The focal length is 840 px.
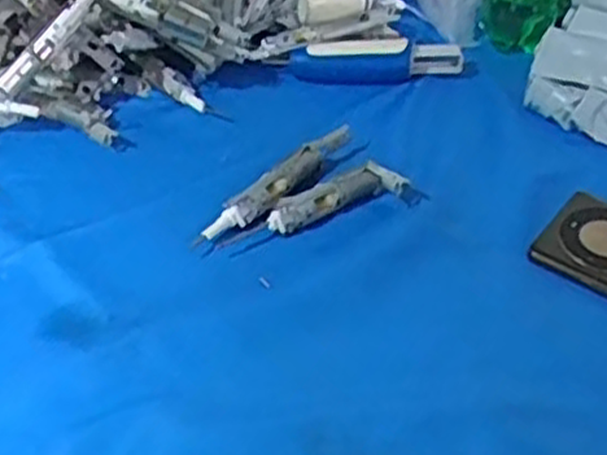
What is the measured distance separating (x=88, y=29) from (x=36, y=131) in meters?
0.084

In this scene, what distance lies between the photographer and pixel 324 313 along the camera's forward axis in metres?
0.483

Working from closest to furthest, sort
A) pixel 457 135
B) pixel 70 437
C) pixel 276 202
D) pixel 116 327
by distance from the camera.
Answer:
pixel 70 437, pixel 116 327, pixel 276 202, pixel 457 135

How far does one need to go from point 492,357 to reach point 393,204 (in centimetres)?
13.0

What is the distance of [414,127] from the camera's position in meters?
0.606

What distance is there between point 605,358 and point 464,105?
0.243 m

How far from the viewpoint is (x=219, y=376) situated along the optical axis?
45.1cm

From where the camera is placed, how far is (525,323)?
47.5 cm

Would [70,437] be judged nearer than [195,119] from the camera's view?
Yes

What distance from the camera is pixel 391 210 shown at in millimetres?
545

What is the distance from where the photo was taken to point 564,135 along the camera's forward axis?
600 mm

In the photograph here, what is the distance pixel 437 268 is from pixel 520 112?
18.0 centimetres

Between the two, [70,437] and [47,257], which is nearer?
[70,437]

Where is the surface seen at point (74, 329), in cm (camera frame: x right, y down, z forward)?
(-12.8, 5.7, 47.9)

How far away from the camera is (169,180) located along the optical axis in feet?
1.919

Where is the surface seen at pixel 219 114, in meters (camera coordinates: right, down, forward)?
(-0.062, -0.083, 0.628)

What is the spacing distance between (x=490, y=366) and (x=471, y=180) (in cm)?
15.4

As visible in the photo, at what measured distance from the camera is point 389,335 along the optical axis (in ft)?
1.556

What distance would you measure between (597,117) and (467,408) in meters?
0.254

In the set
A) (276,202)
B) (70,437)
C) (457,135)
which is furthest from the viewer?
(457,135)

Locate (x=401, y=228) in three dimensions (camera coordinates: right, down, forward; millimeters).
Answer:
(62, 1, 533)

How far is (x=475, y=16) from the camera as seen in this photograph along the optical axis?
27.06 inches

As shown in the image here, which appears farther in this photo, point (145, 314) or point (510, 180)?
point (510, 180)
